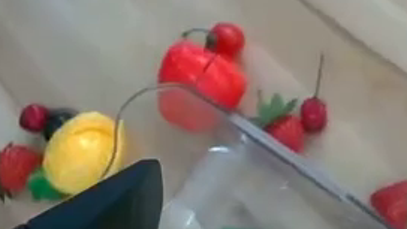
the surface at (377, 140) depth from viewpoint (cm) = 31
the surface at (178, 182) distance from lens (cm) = 36
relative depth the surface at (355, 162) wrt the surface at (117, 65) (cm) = -8
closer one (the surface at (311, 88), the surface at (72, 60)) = surface at (311, 88)
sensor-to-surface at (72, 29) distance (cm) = 42
